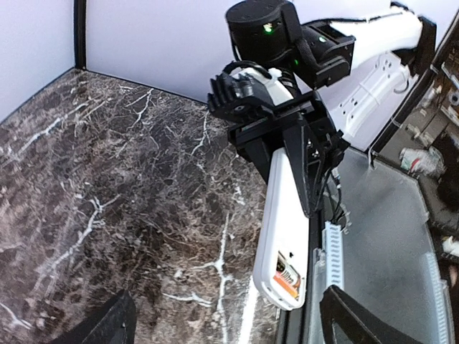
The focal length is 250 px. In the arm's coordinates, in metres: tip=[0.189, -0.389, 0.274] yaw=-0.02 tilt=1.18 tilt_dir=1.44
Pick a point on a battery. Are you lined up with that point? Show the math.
Battery: pixel (287, 276)
Where the gripper would land if it went straight down: (177, 340)
Error right in the image: about 0.047 m
Error up in the image: about 0.026 m
Image right, in the arm's axes = (cos(yaw), sin(yaw)) = (cos(-0.02), sin(-0.02)) = (1.000, -0.020)
Image up, in the arm's axes = (-sin(yaw), cos(yaw)) = (0.020, 1.000)
Move = error right * image right + error up * image up = 0.047 * (1.000, -0.020) + 0.026 * (0.020, 1.000) = (0.048, 0.025) m
Target = tip + move = (0.189, -0.389) + (0.048, 0.025) = (0.237, -0.364) m
Distance to move = sqrt(0.048^2 + 0.025^2) = 0.054 m
Lined up (within 0.02 m)? 0.054 >= 0.02, so no
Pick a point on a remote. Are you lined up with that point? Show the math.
Remote: pixel (283, 215)
Where the gripper would land if it went straight down: (177, 340)
Error right in the image: about 0.045 m
Error up in the image: about 0.065 m
Image right, in the arm's axes = (cos(yaw), sin(yaw)) = (cos(-0.02), sin(-0.02)) = (1.000, -0.020)
Image up, in the arm's axes = (-sin(yaw), cos(yaw)) = (0.020, 1.000)
Move = error right * image right + error up * image up = 0.045 * (1.000, -0.020) + 0.065 * (0.020, 1.000) = (0.046, 0.064) m
Target = tip + move = (0.189, -0.389) + (0.046, 0.064) = (0.235, -0.325) m
Distance to move = sqrt(0.046^2 + 0.064^2) = 0.079 m
Lined up (within 0.02 m)? 0.079 >= 0.02, so no
